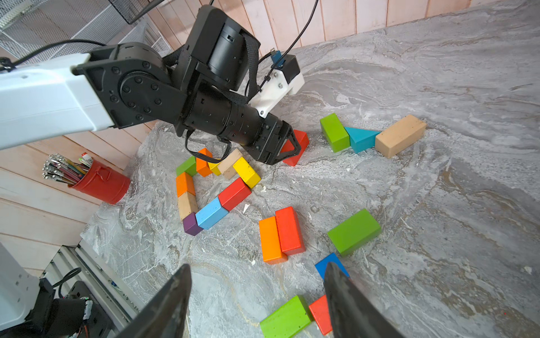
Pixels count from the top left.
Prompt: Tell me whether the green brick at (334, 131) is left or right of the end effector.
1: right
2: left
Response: 1

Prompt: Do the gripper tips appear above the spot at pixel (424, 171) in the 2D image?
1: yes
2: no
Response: 2

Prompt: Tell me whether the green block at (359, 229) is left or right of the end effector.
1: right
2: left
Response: 1

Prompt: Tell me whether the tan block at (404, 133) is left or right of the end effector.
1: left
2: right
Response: 2

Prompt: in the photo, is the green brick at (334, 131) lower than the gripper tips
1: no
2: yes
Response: 1

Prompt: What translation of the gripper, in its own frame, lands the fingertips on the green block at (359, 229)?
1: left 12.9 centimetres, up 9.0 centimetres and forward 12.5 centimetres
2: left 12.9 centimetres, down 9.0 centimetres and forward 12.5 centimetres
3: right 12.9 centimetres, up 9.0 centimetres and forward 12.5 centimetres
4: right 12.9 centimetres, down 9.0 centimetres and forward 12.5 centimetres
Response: 4

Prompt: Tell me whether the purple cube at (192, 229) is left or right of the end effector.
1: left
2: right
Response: 1

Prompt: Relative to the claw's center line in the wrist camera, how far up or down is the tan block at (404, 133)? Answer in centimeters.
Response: up 0.5 centimetres

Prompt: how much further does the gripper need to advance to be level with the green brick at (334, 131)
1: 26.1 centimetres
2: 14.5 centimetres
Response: 1

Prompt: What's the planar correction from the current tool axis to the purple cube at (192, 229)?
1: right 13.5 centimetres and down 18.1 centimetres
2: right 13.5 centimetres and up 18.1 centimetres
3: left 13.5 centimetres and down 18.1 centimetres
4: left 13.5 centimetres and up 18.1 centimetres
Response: 3

